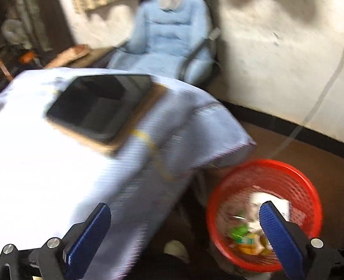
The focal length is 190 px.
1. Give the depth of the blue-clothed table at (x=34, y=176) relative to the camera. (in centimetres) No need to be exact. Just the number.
14
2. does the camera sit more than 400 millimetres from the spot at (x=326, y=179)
yes
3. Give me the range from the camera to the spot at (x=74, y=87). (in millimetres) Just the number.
192
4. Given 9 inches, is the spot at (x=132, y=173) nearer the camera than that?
yes
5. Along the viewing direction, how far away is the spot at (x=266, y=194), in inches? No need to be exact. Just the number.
13
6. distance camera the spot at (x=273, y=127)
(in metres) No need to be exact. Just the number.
0.97
